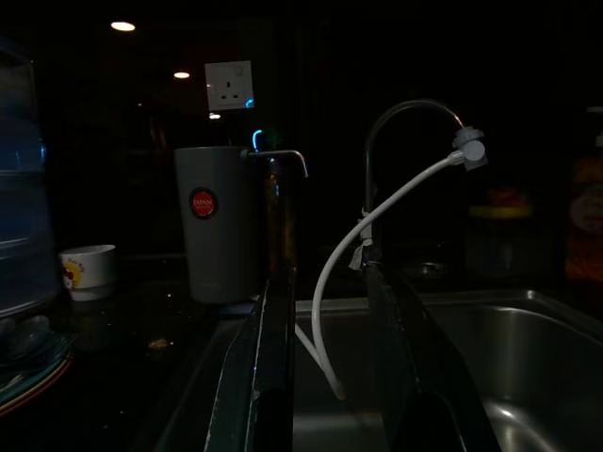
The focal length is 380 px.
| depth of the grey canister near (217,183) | 0.565 m |
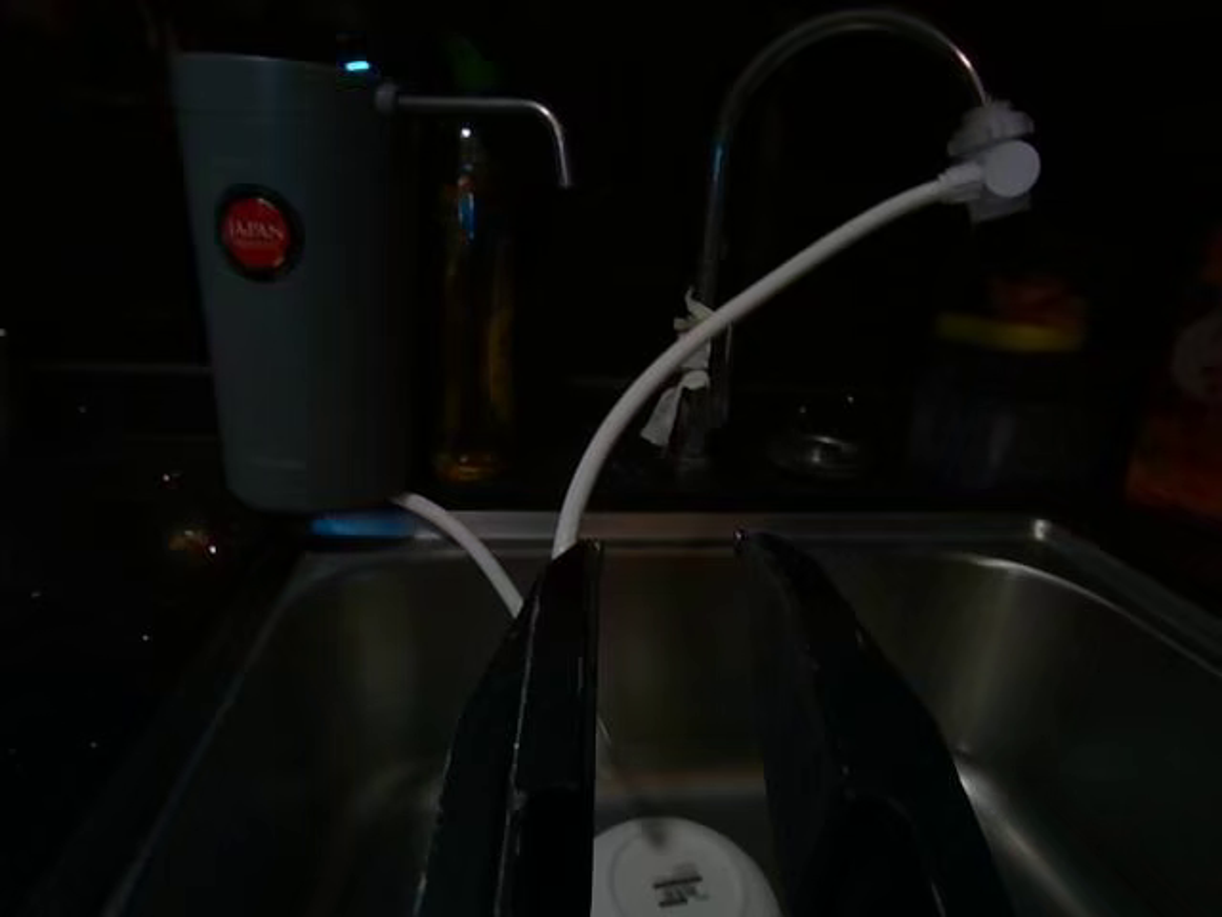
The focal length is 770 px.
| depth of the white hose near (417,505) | 0.499 m |
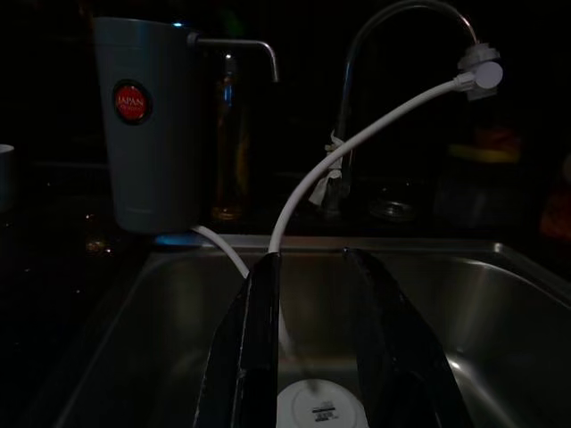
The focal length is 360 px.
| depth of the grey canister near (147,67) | 0.387 m |
